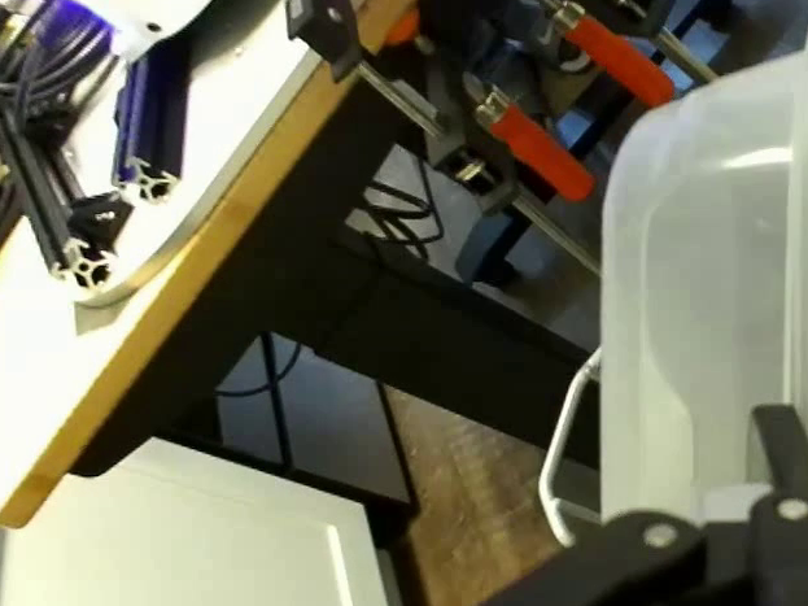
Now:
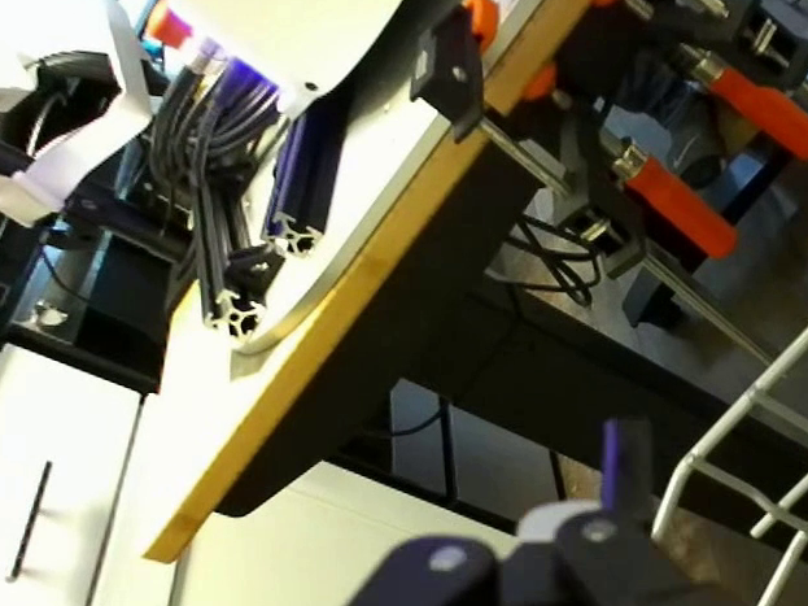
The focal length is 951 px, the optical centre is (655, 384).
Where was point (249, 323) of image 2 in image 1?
[100, 273]
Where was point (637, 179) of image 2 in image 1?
[499, 124]
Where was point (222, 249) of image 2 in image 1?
[56, 199]
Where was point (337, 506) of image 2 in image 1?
[168, 481]
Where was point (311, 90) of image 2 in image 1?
[154, 31]
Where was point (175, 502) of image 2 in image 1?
[27, 462]
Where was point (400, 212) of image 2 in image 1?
[264, 155]
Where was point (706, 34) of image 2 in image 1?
out of view
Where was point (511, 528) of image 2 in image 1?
[353, 494]
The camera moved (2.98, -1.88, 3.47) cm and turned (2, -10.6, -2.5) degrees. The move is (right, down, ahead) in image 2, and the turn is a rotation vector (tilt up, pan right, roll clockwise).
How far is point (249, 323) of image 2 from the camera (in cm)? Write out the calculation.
Same point in image 1: (100, 273)
Lens distortion: small
With the camera's turn undone = (100, 273) rotated by (-2, 10.6, 2.5) degrees = (321, 296)
Disparity in x = 321 − 249 = 72 px
Pixels from centre = 321 − 655 = -334 px
Depth = (focal length × move right − pixels from centre × move ahead) / disparity = (951 × 2.98 − (-334) × 3.47) / 72 = (2833.98 − (-1158.98)) / 72 = 3992.96 / 72 = 55.5 cm
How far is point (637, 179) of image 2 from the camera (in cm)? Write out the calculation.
Same point in image 1: (499, 124)
Lens distortion: small
With the camera's turn undone = (499, 124) rotated by (-2, 10.6, 2.5) degrees = (687, 160)
Disparity in x = 687 − 637 = 50 px
Pixels from centre = 687 − 655 = 32 px
Depth = (focal length × move right − pixels from centre × move ahead) / disparity = (951 × 2.98 − 32 × 3.47) / 50 = (2833.98 − 111.04) / 50 = 2722.94 / 50 = 54.5 cm
